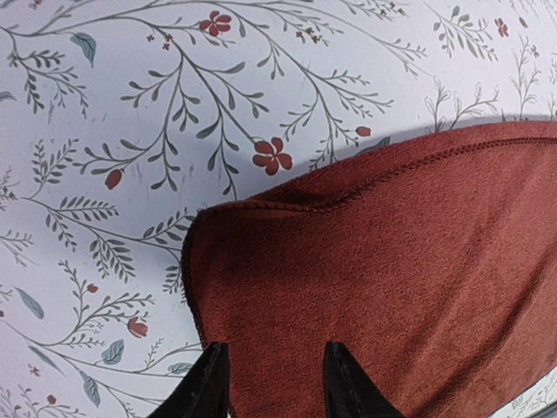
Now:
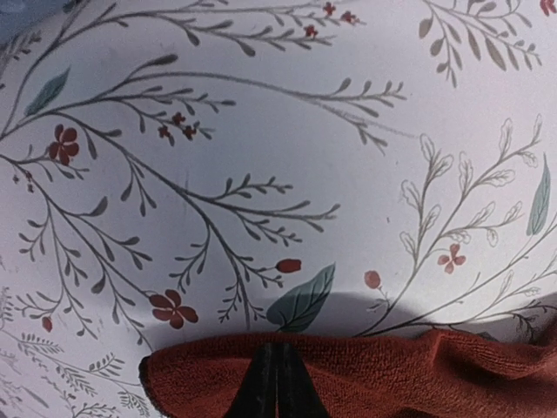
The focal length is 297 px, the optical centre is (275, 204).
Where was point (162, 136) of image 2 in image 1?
[297, 36]
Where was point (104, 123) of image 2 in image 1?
[256, 18]
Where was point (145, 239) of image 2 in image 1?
[268, 95]
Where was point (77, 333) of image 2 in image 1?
[152, 186]
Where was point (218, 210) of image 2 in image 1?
[326, 86]
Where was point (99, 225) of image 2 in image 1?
[230, 81]
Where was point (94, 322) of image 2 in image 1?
[182, 170]
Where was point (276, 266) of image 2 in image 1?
[355, 130]
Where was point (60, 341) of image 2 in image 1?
[120, 201]
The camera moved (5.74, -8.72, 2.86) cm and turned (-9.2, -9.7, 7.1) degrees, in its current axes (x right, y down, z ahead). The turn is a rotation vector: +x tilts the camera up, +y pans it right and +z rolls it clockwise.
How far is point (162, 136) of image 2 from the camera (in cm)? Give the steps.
In image 1: (297, 36)
Lens distortion: too large to triangulate
Depth by eye ≈ 8.9 cm
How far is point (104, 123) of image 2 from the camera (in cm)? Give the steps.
In image 1: (256, 18)
Lens distortion: too large to triangulate
Depth by eye ≈ 8.8 cm
